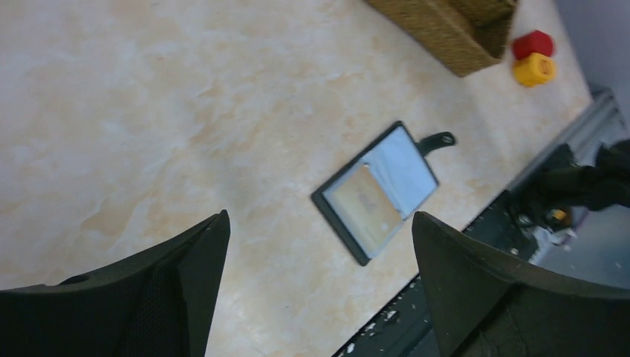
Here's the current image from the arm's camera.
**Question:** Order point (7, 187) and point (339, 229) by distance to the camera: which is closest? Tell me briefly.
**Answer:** The closer one is point (7, 187).

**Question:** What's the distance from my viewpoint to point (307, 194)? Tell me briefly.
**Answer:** 35.1 centimetres from the camera.

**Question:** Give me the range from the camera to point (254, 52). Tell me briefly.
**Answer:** I'd say 33.7 centimetres.

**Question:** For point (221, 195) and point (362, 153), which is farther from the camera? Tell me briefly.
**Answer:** Point (362, 153) is the farther one.

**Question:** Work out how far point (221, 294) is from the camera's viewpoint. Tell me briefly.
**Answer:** Approximately 30.5 centimetres.

